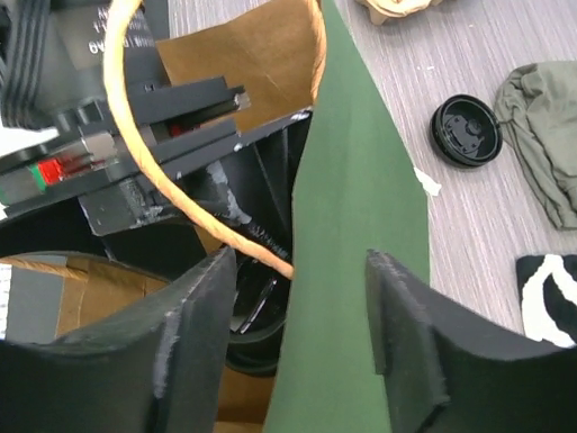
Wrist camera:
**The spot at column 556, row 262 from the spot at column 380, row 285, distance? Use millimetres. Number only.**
454

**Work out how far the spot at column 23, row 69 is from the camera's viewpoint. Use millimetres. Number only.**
140

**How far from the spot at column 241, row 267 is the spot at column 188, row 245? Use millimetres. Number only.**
31

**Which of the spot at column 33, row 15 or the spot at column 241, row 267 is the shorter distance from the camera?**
spot at column 33, row 15

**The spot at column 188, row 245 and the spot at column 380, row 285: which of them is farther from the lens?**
spot at column 188, row 245

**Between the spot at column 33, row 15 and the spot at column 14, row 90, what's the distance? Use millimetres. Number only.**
24

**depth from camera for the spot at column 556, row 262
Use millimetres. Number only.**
484

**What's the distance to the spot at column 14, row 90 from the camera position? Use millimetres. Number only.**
140

